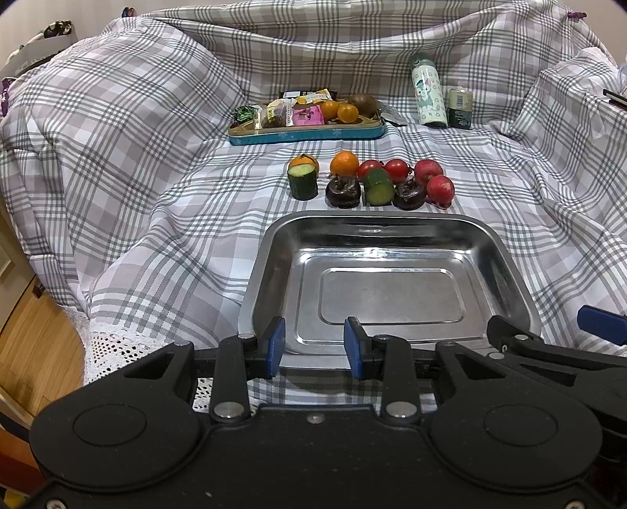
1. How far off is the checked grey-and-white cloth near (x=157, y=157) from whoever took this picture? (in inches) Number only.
16.5
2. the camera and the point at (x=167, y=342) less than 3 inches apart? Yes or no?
no
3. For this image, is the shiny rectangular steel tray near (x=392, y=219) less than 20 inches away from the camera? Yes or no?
yes
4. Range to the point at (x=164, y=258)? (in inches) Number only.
8.7
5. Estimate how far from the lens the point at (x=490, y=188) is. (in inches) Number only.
14.3
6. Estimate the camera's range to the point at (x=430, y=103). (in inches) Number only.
20.6
